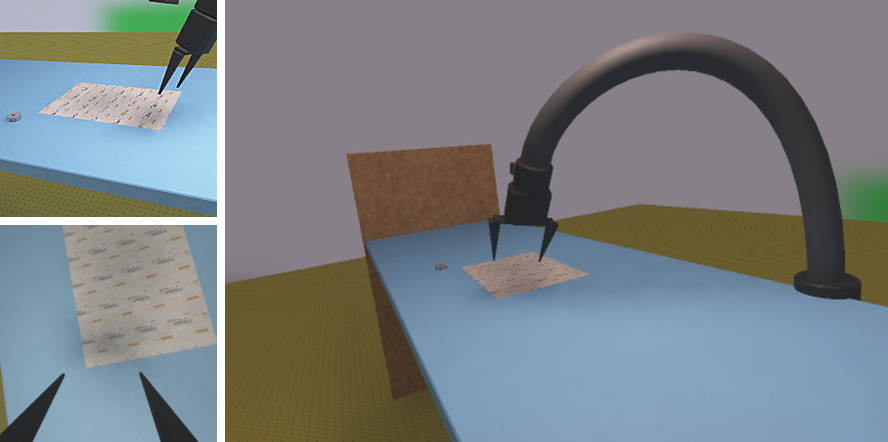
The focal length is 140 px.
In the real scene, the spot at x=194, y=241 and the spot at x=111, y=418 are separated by 319 mm, point to point.
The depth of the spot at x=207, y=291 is 204 mm.
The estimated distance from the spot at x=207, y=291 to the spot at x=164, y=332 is 92 mm.
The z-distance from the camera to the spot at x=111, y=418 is 220 mm.
